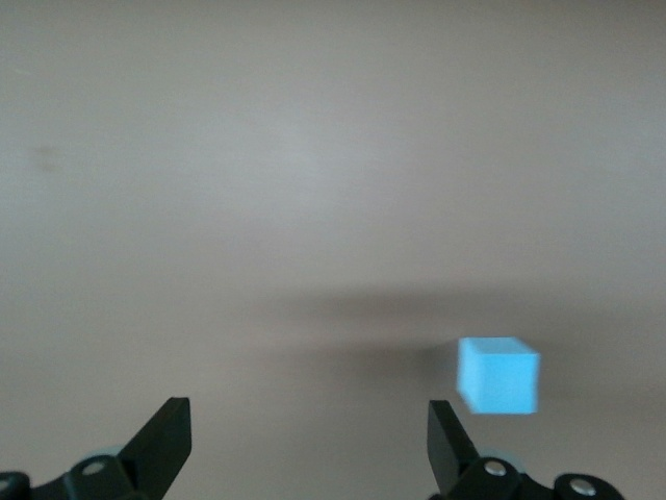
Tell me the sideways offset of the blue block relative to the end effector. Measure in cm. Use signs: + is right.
16.2
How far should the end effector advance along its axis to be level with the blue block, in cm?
21.0
